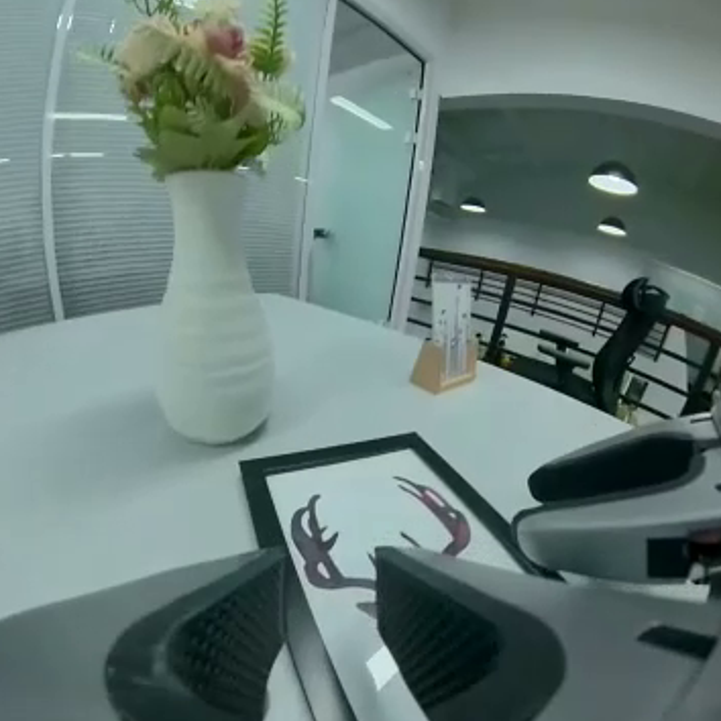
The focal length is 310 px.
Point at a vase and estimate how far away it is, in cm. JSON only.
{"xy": [216, 349], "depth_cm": 20.2}
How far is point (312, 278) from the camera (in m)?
2.78
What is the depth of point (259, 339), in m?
0.23
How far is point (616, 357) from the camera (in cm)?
107.9
